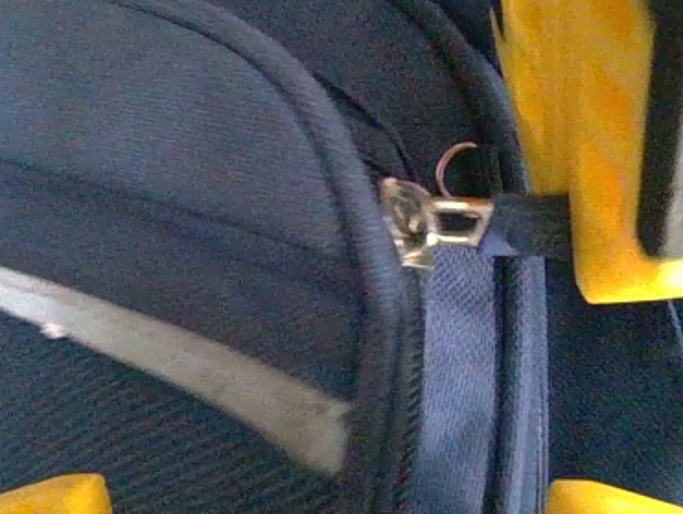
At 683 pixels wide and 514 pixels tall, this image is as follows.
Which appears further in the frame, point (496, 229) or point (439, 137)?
point (439, 137)

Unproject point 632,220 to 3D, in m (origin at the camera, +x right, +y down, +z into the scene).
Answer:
(0.029, -0.004, 0.073)

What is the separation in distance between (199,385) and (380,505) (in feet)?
0.11

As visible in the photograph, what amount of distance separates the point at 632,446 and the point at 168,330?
81 mm

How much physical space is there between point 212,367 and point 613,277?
0.186ft

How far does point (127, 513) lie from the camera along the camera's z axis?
10.9 centimetres

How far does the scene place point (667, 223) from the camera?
0.07 m

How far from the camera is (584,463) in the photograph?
0.13 m

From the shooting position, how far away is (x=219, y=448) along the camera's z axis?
0.11 metres

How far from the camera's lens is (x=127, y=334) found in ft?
0.38

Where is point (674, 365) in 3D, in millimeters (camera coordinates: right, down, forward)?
(56, 18, 124)

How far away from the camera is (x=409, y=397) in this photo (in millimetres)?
94

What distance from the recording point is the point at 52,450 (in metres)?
0.12

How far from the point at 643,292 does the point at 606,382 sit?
0.06 metres

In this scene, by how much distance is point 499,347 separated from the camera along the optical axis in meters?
0.12

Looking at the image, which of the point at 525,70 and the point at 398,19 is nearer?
the point at 525,70

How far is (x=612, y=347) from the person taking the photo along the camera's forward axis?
5.16 inches

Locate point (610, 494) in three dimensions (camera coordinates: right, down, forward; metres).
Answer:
(0.032, 0.028, 0.087)

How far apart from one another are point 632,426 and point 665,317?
0.02 m
